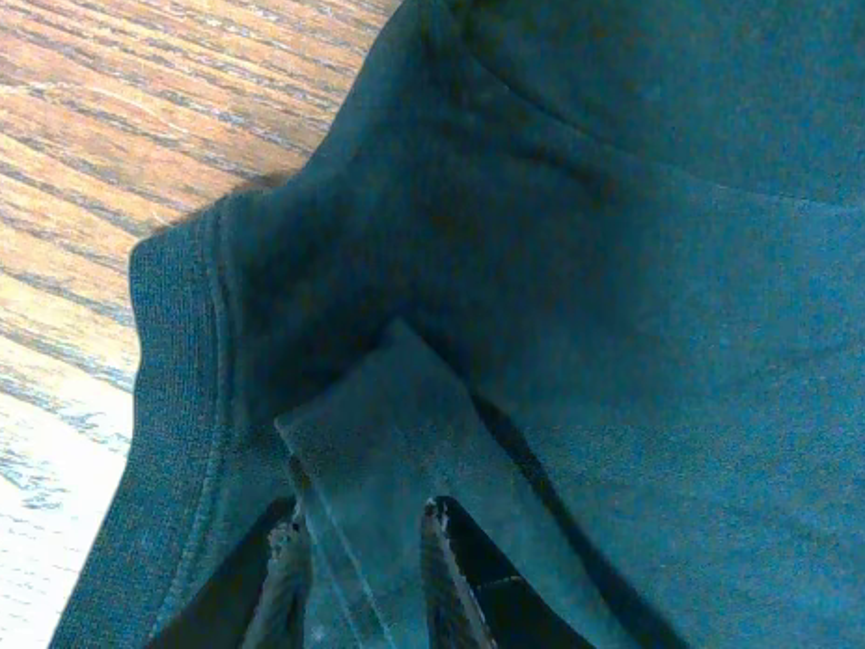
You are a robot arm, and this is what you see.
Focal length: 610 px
Up or down relative to the camera picture to get the arm pointing at the fabric located at 625,185?
(A) down
(B) up

B

How far in the gripper's pointing direction does the fabric located at 625,185 lie beyond the fingertips?
(A) 1.4 inches
(B) 2.6 inches

B

What's the left-right separation from the fingertips to the fabric located at 625,185?
(A) right by 2.4 inches
(B) left by 2.4 inches

A

